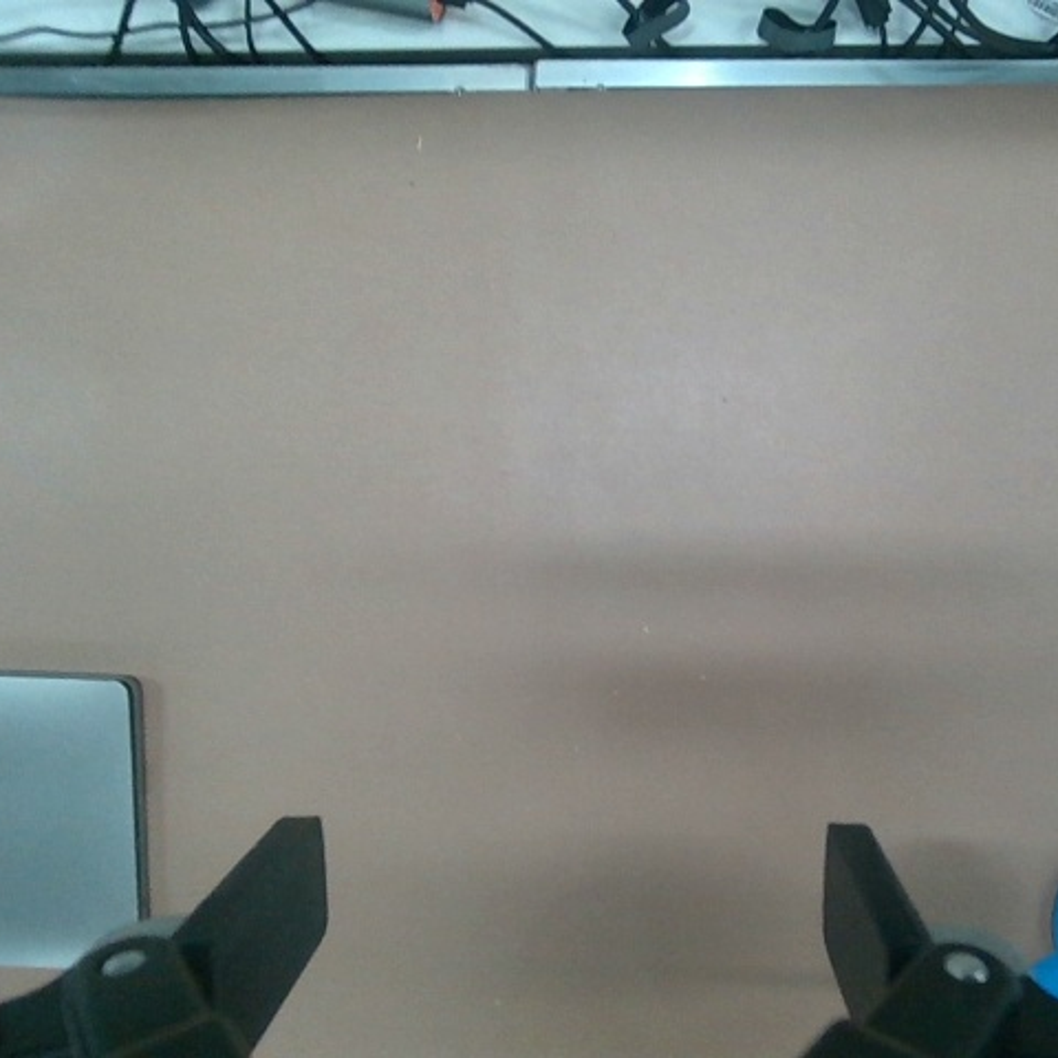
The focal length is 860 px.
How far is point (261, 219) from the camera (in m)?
0.558
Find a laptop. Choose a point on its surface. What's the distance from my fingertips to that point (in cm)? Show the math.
Where the fingertips would meet: at (584, 842), depth ~ 16.4 cm
Laptop: at (34, 754), depth ~ 58.8 cm
Forward = object depth - fingertip depth = 58.8 - 16.4 = 42.4 cm
Right of the fingertips ~ -41.1 cm
Down from the fingertips ~ 9.5 cm
Straight-line distance = sqrt(forward**2 + right**2 + down**2) = sqrt(42.4**2 + (-41.1)**2 + 9.5**2) = 59.8 cm
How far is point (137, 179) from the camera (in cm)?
56.1
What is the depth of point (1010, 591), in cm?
54.7
